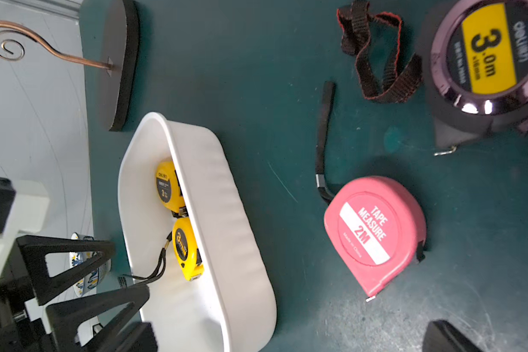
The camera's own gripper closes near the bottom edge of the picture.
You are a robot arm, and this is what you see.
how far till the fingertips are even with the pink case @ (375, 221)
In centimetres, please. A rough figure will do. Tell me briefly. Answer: Looks like 8 centimetres.
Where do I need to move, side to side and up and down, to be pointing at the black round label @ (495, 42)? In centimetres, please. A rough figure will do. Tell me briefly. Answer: Shift it 9 centimetres to the right and 8 centimetres up.
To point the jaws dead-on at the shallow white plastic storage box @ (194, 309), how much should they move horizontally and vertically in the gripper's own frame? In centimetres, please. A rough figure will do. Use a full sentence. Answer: The gripper should go 11 centimetres to the left and 20 centimetres down.
